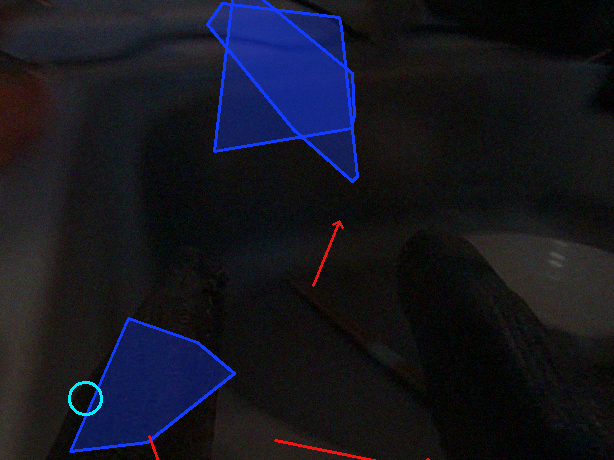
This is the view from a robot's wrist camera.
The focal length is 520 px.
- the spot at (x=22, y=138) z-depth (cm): 27.8
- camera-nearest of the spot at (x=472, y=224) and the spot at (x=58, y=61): spot at (x=58, y=61)
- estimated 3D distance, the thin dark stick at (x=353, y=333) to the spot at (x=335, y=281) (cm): 6.3
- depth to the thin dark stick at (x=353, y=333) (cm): 41.3
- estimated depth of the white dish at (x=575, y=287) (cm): 43.7
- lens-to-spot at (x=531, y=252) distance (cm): 46.3
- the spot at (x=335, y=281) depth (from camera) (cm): 46.3
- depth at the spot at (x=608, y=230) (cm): 50.9
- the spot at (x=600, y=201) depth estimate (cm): 51.0
